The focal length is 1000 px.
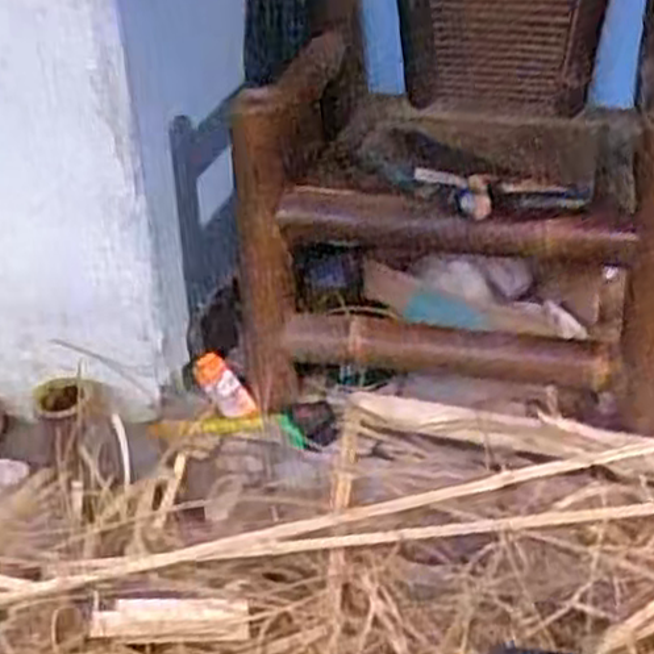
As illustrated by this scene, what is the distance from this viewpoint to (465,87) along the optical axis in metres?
1.461

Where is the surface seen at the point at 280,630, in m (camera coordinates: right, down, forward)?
(-0.049, 0.328, 1.100)

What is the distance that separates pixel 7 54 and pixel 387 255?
553 millimetres

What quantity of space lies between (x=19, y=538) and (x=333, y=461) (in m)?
0.399

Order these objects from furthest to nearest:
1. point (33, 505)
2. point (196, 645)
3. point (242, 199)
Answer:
point (242, 199), point (33, 505), point (196, 645)

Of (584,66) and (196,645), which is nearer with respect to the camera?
(196,645)

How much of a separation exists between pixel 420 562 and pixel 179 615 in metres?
0.284

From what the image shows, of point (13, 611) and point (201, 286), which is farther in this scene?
point (201, 286)

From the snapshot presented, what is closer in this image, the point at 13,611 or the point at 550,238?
the point at 13,611

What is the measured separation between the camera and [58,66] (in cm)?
124.1

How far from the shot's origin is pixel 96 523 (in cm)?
122.1

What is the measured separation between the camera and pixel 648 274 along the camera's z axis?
4.926 ft

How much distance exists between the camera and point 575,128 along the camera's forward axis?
1.585m

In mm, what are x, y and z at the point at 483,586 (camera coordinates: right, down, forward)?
(180, 297, 1146)

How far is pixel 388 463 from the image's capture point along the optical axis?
132.8 centimetres

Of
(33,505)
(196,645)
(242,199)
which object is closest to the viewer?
(196,645)

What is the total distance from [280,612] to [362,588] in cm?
10.4

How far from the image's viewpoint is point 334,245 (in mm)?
1383

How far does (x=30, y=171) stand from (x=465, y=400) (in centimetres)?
65.7

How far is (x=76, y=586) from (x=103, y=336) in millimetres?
439

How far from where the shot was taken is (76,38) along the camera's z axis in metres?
1.231

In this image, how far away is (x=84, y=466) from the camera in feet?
4.418

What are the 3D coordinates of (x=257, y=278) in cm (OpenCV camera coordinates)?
(-10.0, -7.1, 146.5)
